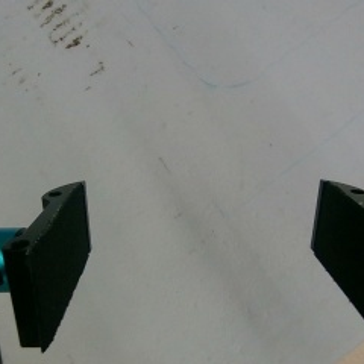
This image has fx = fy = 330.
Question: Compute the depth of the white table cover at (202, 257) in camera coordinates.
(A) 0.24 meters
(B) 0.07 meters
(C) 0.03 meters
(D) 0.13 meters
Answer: A

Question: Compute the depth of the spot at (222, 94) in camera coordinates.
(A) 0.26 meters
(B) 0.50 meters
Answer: A

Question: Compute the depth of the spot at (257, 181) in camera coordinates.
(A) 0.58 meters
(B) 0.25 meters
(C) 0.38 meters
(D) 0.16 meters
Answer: B

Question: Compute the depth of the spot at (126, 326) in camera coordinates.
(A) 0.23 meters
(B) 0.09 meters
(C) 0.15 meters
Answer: A

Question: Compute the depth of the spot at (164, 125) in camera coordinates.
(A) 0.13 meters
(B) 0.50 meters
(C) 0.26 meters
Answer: C

